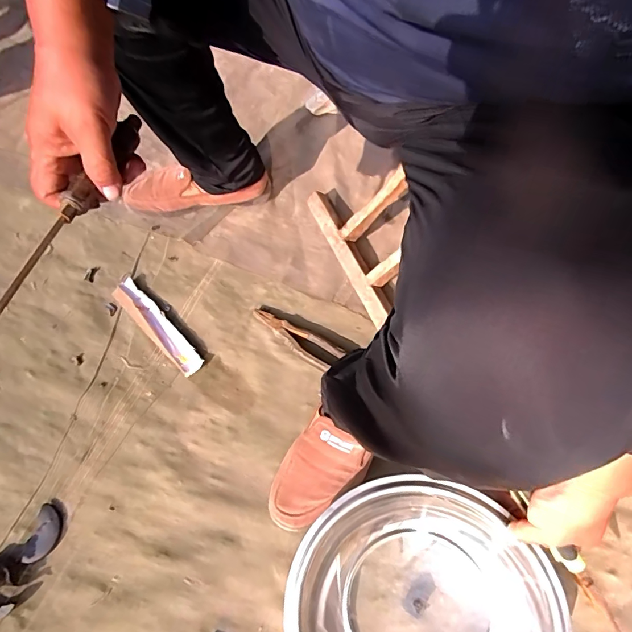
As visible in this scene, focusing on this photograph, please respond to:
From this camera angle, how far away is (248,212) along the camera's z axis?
0.793 meters

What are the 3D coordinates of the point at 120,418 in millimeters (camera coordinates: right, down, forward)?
(-269, 142, 581)

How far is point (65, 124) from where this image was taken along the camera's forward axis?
0.328 meters

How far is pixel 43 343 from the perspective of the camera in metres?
0.639

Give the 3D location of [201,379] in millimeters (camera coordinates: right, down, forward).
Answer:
(-167, 94, 620)

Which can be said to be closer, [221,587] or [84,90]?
[84,90]

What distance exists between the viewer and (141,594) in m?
0.488

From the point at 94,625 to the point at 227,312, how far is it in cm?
42.9

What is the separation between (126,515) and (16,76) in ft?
3.149

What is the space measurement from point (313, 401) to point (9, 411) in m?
0.428

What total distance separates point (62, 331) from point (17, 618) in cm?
36.9

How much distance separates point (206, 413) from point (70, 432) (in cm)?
18.3

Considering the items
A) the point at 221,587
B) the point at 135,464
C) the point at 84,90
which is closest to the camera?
the point at 84,90

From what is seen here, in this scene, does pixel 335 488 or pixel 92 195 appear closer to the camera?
pixel 92 195

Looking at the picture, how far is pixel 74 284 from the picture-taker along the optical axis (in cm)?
69.6

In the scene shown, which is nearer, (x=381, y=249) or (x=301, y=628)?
(x=301, y=628)

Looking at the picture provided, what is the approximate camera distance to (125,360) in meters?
0.638

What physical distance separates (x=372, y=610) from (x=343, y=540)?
99mm

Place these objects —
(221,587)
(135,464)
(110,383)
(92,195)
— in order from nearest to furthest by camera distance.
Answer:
1. (92,195)
2. (221,587)
3. (135,464)
4. (110,383)

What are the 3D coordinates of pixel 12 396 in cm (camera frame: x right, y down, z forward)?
(-43.6, 11.7, 60.1)

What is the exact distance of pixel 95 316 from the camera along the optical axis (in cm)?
67.0

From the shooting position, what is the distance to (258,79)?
38.93 inches

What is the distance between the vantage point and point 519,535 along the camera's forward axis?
437 mm
